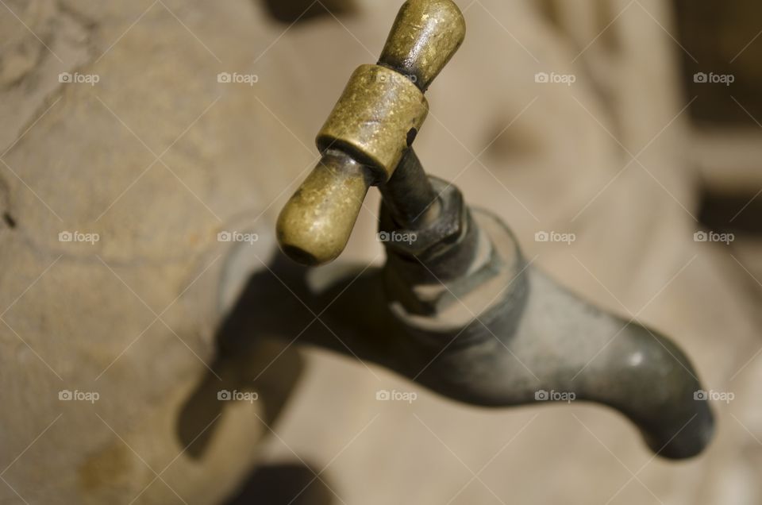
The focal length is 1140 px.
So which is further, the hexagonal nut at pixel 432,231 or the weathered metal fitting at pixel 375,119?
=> the hexagonal nut
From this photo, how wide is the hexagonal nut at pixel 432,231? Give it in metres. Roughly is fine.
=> 0.02 metres
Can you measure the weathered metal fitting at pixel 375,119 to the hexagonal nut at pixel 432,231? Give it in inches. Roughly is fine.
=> 2 inches
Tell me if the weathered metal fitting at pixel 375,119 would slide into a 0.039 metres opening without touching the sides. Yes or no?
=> yes
